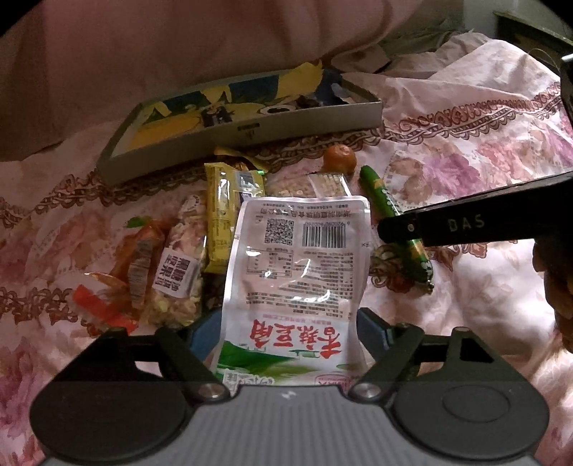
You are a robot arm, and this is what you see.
| the silvery white pouch at [297, 258] / the spot at [266, 198] distance | 5.6 cm |
| farther from lens, the spot at [375, 391] or the spot at [405, 193] | The spot at [405, 193] |
| lens-to-silvery white pouch at [297, 258] distance | 17.5 cm |
